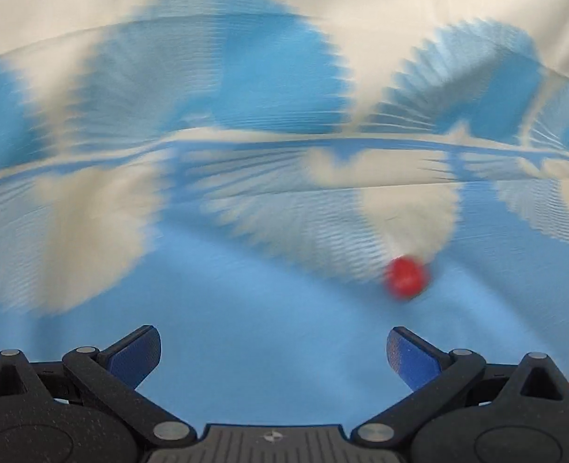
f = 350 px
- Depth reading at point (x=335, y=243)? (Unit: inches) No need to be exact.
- The depth of point (x=335, y=243) is 10in.
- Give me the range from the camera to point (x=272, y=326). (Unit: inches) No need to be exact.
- Along the camera's viewing axis, point (x=272, y=326) is 9in out.
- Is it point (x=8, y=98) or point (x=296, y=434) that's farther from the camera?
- Between point (x=8, y=98) and point (x=296, y=434), the more distant from the lens is point (x=8, y=98).
